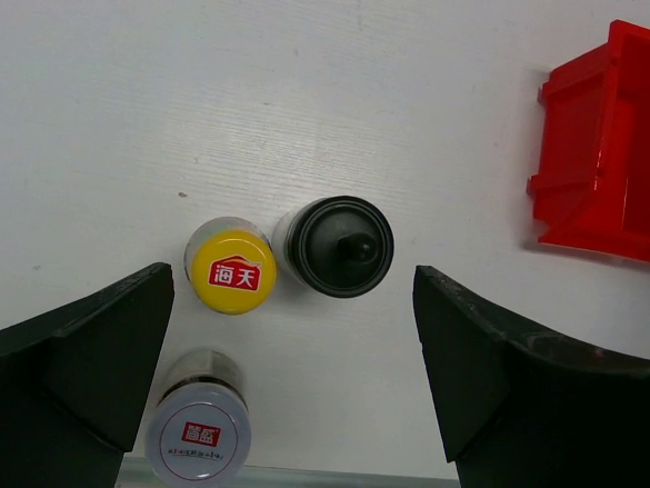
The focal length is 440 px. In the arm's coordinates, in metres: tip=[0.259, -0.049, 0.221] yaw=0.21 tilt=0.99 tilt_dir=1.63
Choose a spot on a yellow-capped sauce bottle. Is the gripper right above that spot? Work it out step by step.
Yellow-capped sauce bottle: pixel (229, 260)
Spot straight below the gripper: (280, 273)
Error right in the picture ≈ -0.019 m
Error up in the picture ≈ 0.005 m
Picture right, in the arm's axes = (cos(yaw), sin(yaw)) = (cos(0.21), sin(0.21)) = (0.978, 0.208)
Picture up, in the arm's axes = (-sin(yaw), cos(yaw)) = (-0.208, 0.978)
Move = error right × picture right + error up × picture up = -0.019 × (0.978, 0.208) + 0.005 × (-0.208, 0.978) = (-0.020, 0.001) m
New position = tip + move = (0.259, -0.049) + (-0.020, 0.001) = (0.239, -0.048) m
Distance to move = √((-0.020)² + 0.001²) = 0.02002 m
Lined up (within 0.02 m)? 0.02002 ≥ 0.02, so no
